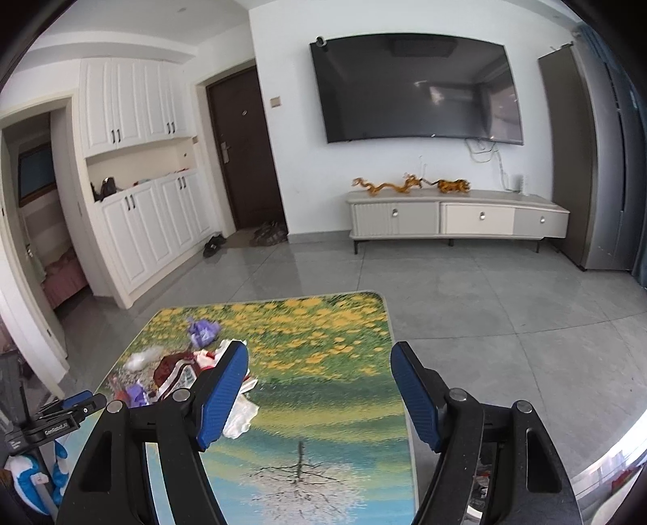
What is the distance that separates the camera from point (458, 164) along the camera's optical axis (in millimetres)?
1526

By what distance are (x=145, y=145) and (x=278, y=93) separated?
4.606 ft

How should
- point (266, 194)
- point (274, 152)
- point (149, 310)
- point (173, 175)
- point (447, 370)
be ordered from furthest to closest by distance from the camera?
point (266, 194), point (173, 175), point (274, 152), point (149, 310), point (447, 370)

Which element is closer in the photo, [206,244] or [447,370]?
[447,370]

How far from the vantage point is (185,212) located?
233.3 cm

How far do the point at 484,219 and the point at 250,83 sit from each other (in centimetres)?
269.1

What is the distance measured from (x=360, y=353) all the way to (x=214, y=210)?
2.838 m

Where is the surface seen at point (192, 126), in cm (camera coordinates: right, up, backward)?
(-148.1, 182.2, -222.2)

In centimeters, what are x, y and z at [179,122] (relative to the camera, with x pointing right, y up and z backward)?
(-155.5, 177.5, -202.3)

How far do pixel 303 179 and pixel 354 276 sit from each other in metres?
0.942

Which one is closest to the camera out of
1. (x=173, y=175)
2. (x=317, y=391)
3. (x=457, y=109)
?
(x=317, y=391)

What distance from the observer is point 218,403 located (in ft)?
0.255

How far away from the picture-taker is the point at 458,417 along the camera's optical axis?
0.202ft

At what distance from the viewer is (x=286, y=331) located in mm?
457

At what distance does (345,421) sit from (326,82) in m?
1.981

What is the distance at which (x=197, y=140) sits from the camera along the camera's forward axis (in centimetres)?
230.6

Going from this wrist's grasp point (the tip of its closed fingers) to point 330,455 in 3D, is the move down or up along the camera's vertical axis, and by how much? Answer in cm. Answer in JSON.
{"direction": "down", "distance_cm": 16.5}

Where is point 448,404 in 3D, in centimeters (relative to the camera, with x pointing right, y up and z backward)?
(4.4, -4.2, -6.9)

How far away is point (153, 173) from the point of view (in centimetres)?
204.8

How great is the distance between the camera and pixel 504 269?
1.310 m

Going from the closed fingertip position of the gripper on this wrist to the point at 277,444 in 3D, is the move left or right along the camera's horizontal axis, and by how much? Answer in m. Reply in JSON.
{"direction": "left", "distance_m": 0.053}

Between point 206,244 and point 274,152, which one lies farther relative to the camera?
point 206,244

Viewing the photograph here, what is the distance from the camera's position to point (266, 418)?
0.972ft

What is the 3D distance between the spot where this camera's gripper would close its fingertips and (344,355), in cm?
26.7

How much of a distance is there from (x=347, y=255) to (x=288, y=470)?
165.8 cm

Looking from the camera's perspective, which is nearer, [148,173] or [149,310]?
[149,310]

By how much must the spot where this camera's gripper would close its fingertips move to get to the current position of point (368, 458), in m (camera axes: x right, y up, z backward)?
(0.055, -0.163, -0.096)
